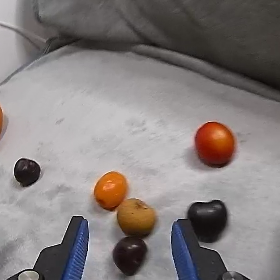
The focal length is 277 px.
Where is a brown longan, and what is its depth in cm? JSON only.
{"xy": [135, 216], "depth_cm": 17.7}
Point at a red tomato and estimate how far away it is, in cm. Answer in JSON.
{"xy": [215, 143], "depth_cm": 19.5}
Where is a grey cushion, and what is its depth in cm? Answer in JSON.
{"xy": [125, 124], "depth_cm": 26.4}
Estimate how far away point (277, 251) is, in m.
0.151
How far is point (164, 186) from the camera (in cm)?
20.7
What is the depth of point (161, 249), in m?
0.175
